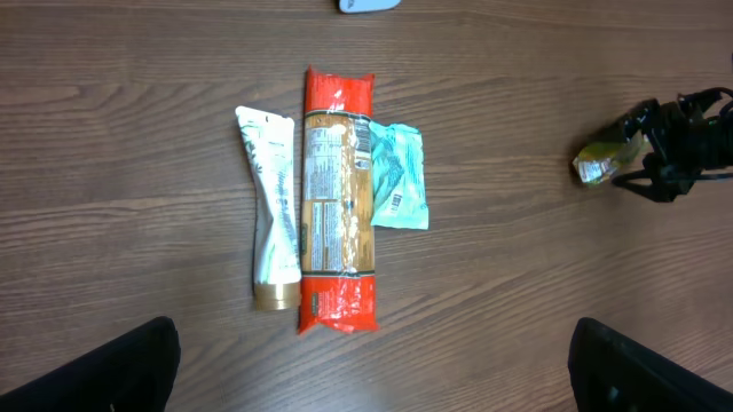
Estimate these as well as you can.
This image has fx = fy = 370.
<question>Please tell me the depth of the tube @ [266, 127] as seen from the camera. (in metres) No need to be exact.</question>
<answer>0.40 meters</answer>
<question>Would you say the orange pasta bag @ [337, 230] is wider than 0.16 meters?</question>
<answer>nope</answer>
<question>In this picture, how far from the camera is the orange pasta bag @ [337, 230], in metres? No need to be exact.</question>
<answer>0.41 meters</answer>
